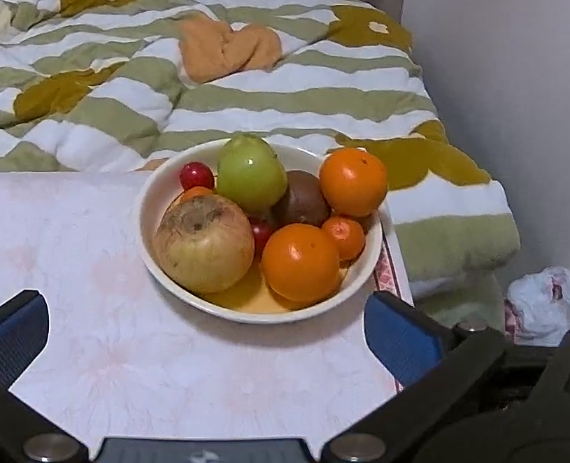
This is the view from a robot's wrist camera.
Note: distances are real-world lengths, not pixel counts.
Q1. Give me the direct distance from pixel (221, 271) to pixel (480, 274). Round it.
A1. 43 centimeters

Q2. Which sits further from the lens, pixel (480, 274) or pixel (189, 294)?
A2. pixel (480, 274)

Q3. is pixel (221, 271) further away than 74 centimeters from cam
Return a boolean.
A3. false

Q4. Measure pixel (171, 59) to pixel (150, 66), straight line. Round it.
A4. 5 centimeters

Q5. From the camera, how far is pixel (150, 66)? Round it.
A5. 86 centimeters

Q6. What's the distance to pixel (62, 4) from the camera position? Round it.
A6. 107 centimeters

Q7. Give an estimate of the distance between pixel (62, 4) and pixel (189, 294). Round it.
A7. 103 centimeters

